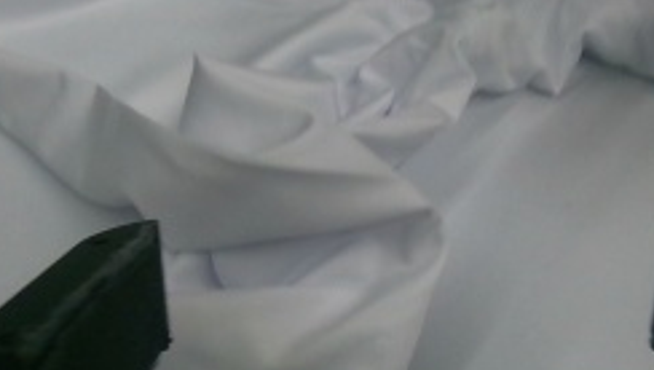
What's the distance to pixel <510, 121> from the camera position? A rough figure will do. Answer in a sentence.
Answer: It's about 232 mm away.
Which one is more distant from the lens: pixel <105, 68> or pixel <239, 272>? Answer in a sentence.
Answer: Pixel <105, 68> is the more distant one.
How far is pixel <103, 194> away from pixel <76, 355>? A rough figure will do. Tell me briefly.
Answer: About 141 mm, straight-line.
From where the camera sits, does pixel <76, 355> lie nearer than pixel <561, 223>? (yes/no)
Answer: yes
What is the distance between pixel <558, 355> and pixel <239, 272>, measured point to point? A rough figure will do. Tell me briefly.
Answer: Roughly 103 mm.
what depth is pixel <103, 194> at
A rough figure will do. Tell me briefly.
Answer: About 196 mm from the camera.
